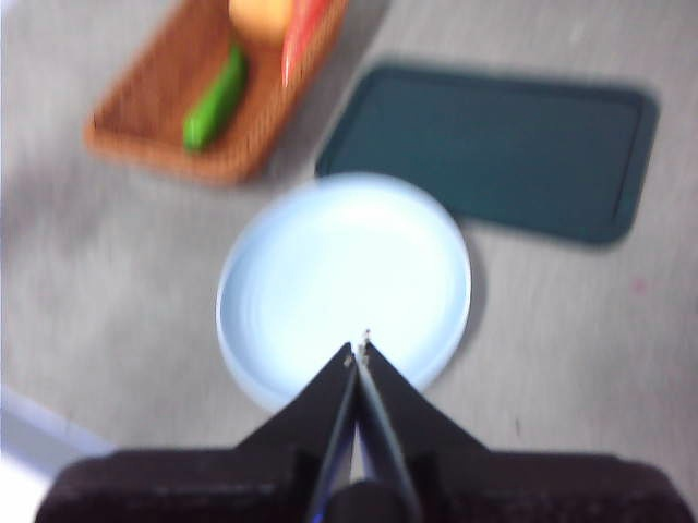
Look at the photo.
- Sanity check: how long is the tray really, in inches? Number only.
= 10.5
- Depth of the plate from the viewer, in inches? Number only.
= 16.1
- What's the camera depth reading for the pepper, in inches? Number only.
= 19.0
